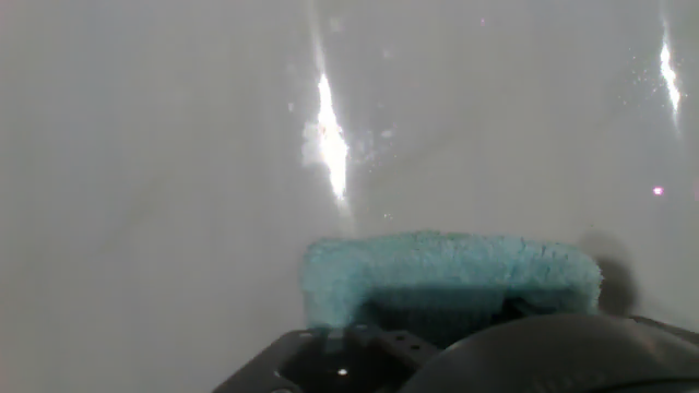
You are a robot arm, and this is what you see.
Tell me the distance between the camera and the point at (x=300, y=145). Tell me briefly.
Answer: The camera is 0.286m from the point at (x=300, y=145).
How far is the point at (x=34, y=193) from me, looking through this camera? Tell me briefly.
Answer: Around 0.283m.
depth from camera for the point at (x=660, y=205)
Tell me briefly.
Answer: It's 0.290m away.
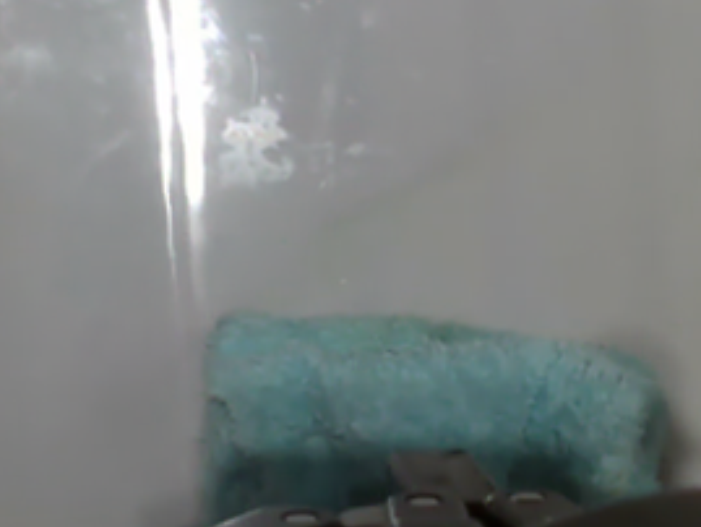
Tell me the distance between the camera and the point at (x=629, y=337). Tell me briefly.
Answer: The camera is 0.384m from the point at (x=629, y=337).
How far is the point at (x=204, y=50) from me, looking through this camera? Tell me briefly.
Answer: Around 0.366m.
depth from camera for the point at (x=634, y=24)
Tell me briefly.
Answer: It's 0.382m away.
